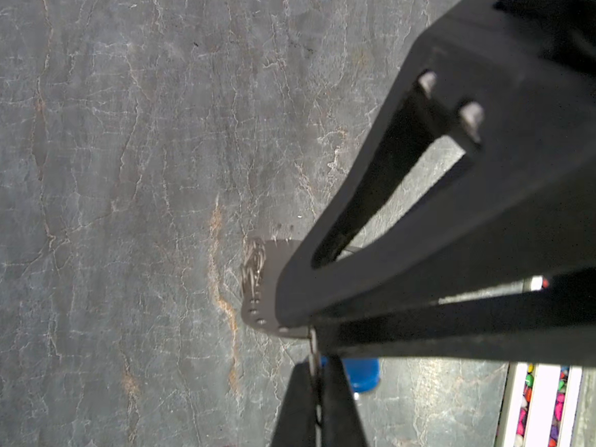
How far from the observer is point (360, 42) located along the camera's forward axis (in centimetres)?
32.1

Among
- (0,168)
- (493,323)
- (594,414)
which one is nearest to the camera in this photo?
(493,323)

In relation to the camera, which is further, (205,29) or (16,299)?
(16,299)

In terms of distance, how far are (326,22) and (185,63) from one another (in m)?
0.144

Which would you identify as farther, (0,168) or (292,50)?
(0,168)

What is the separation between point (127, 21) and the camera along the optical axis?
338mm

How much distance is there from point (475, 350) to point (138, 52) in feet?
1.238

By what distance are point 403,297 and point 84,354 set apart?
37.6 centimetres

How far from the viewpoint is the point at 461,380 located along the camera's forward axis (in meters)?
0.328

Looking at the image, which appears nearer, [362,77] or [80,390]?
[362,77]

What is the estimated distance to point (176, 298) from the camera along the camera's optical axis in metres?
0.345

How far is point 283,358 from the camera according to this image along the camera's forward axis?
0.340 meters

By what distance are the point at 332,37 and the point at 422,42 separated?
267 mm

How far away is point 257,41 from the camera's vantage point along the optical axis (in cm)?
32.9

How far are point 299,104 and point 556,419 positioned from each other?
1.187 feet

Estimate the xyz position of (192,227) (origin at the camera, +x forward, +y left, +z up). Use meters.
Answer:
(0.341, 0.101, -0.002)

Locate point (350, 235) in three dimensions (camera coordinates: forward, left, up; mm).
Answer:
(96, -15, -3)

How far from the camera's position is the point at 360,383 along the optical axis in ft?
0.383

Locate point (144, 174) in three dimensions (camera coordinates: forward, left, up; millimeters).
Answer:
(343, 150, 47)

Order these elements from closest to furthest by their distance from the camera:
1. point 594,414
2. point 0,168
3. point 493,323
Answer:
point 493,323
point 594,414
point 0,168

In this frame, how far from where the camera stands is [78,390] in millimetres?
356

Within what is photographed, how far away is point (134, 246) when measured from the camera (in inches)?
13.64

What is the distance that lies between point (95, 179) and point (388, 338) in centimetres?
34.7
